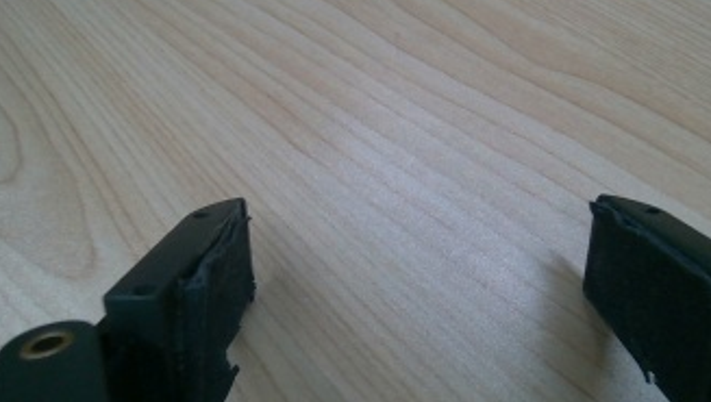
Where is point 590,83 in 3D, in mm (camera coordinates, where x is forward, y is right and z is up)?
(137, 71, 35)

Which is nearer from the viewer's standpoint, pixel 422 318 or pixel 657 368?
pixel 657 368

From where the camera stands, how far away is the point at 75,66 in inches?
5.76

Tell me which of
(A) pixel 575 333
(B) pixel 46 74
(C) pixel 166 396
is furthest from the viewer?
(B) pixel 46 74

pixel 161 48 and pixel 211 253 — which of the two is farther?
pixel 161 48

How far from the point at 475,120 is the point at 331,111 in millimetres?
41

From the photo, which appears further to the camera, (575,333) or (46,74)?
(46,74)

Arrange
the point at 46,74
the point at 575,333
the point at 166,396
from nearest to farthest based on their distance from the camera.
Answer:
the point at 166,396 → the point at 575,333 → the point at 46,74

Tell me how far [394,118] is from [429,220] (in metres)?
0.033

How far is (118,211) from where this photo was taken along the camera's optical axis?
4.86 inches

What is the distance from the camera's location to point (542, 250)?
11.5 centimetres

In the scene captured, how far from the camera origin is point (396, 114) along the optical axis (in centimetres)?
13.5

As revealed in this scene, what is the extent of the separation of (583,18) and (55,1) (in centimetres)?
17.4

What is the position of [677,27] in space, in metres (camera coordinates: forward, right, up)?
(0.146, 0.104, 0.056)

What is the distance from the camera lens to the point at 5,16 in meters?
0.156

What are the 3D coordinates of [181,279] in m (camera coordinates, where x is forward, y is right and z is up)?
(0.065, -0.023, -0.010)

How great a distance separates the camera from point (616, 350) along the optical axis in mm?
104

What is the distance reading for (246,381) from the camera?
0.341ft

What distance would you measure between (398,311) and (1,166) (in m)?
0.113

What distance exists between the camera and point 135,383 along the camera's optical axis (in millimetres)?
62

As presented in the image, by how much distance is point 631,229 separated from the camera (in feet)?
0.256

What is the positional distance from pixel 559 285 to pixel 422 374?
3.9 centimetres

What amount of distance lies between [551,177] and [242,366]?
9.0 centimetres
